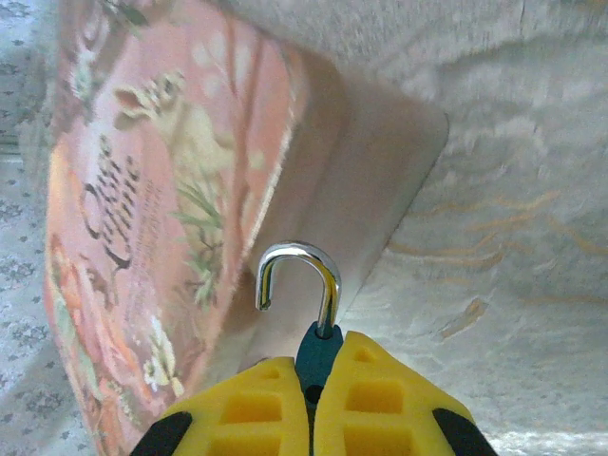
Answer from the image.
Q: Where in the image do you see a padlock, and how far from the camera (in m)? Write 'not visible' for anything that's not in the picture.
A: (314, 359), 0.08 m
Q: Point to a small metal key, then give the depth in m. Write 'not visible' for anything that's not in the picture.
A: not visible
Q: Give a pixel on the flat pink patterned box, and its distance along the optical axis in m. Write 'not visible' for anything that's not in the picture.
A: (142, 210), 0.14 m
